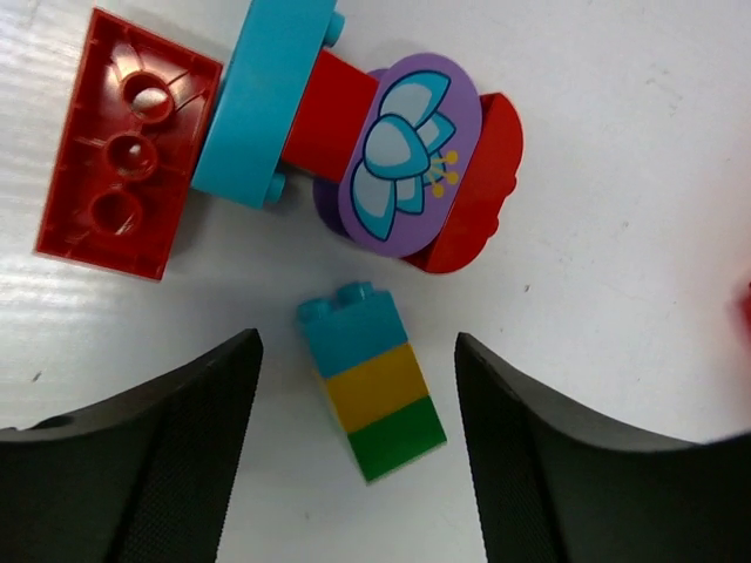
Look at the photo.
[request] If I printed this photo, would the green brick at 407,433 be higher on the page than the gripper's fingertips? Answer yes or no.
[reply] No.
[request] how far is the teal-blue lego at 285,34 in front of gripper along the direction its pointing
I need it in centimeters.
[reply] 4.3 cm from the fingertips.
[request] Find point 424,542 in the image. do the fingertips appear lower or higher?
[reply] In the image, the fingertips appear higher than point 424,542.
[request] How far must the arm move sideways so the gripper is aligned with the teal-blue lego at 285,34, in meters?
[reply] My estimate is 0.018 m to the left.
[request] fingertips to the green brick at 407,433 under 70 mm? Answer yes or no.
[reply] Yes.
